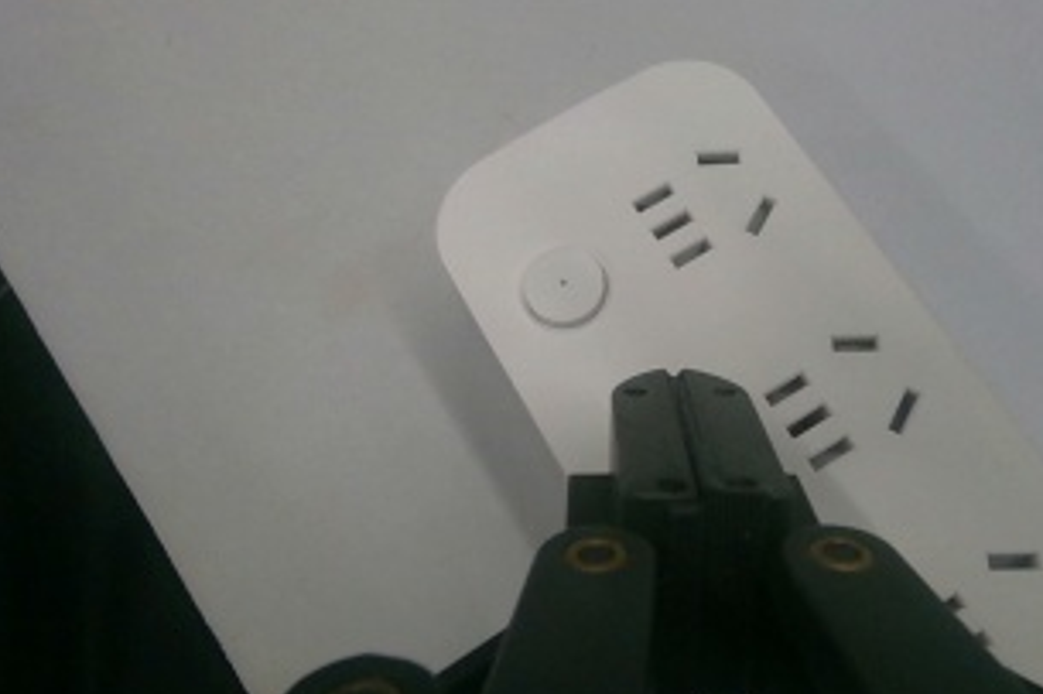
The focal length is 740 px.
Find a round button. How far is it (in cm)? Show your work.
Location: (562, 285)
Edges: (524, 287), (606, 287)
Size in the image = 606 - 524 = 82 px
True size ≈ 1.4 cm
Depth = focal length × true size / size in the image = 740 × 1.4 / 82 = 12.6 cm
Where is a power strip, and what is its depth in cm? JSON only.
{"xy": [658, 244], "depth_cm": 13.2}
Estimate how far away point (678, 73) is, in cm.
13.9
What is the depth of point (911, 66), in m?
0.171
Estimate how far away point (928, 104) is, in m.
0.169
